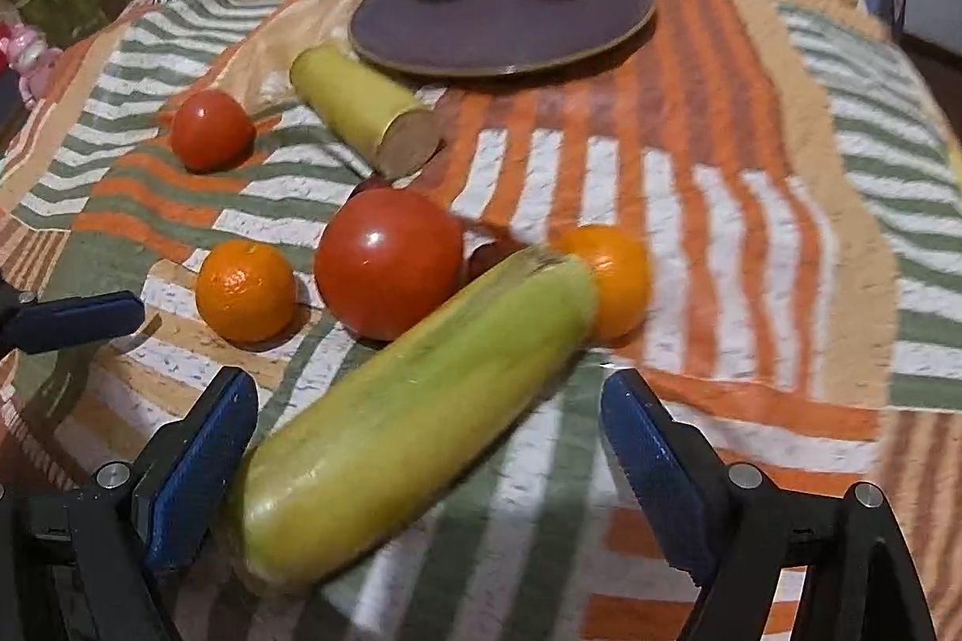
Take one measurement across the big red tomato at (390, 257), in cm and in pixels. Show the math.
Actual span ≈ 4.6 cm
Opposite edges: (339, 320), (435, 205)
Apparent span = sqrt((435 - 339)^2 + (320 - 205)^2) = 150 px
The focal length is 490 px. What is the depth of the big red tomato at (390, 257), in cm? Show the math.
Depth = focal length * actual span / apparent span = 490 * 4.6 / 150 = 15.0 cm
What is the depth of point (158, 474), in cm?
6.8
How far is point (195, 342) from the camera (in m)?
0.16
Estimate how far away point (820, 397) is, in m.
0.12
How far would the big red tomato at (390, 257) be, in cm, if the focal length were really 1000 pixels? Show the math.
Depth = focal length * actual span / apparent span = 1000 * 4.6 / 150 = 30.7 cm
